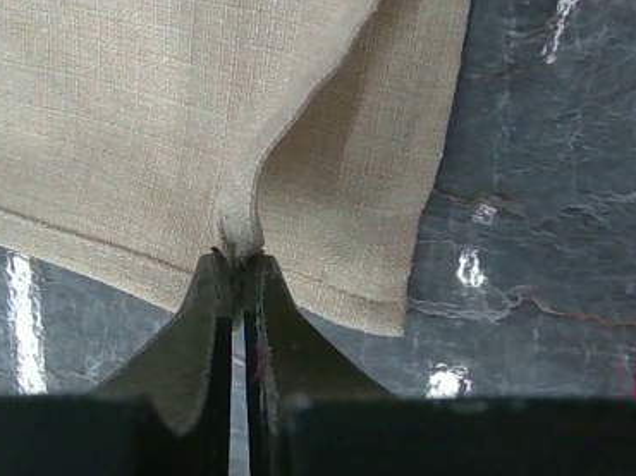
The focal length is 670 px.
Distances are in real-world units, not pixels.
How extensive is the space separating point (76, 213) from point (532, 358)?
0.417ft

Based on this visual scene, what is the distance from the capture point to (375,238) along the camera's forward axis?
167 mm

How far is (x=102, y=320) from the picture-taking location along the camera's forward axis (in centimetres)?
20.5

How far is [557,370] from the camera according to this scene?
0.18m

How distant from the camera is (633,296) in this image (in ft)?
0.53

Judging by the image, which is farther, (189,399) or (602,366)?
(602,366)

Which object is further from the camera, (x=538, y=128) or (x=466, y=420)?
(x=538, y=128)

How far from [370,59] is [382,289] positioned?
5.9cm

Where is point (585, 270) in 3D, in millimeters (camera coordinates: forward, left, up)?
(161, -61, -7)

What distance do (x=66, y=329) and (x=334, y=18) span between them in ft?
0.43

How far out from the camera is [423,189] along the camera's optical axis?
0.521 feet

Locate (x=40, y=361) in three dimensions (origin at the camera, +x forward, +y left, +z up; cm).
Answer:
(22.1, 9.3, -4.1)

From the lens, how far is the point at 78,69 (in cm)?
16.3

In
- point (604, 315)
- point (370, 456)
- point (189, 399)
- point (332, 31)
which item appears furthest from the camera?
point (604, 315)

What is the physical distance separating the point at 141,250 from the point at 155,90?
0.159ft

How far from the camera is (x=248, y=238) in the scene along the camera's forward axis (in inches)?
5.80

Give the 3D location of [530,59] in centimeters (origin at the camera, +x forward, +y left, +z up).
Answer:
(13.9, -4.3, 3.7)

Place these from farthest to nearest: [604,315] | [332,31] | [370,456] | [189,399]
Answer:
[604,315] > [332,31] > [189,399] > [370,456]

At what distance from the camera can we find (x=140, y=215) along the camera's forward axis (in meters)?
0.18

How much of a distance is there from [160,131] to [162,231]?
0.03 metres

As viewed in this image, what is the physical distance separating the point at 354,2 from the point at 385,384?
0.10m

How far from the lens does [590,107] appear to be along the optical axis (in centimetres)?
14.2
